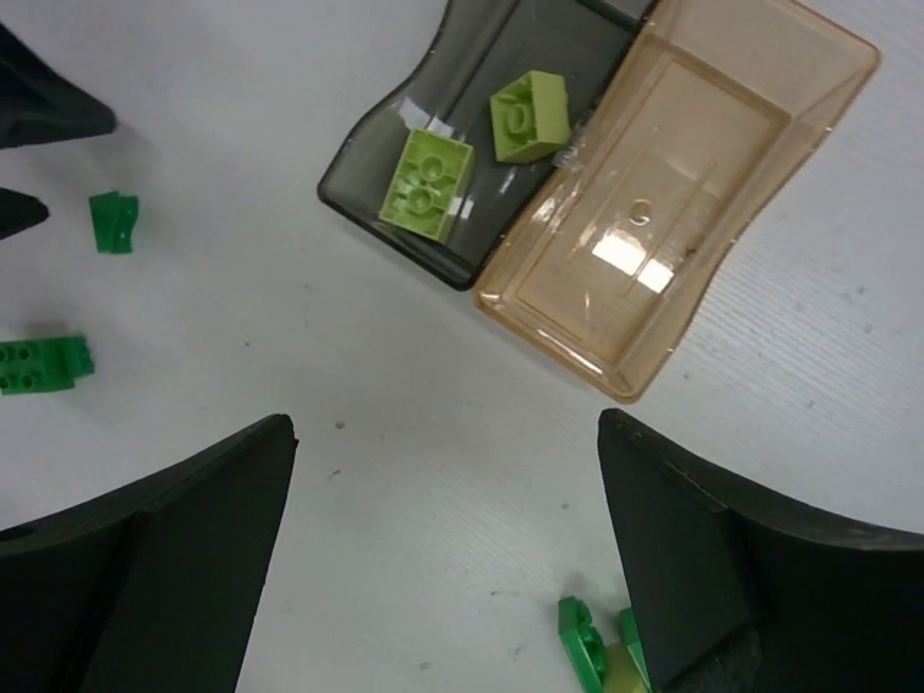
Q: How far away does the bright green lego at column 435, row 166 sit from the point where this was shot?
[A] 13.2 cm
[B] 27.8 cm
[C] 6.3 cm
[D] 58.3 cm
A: B
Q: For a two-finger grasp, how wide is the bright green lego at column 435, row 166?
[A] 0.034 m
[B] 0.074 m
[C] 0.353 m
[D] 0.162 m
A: A
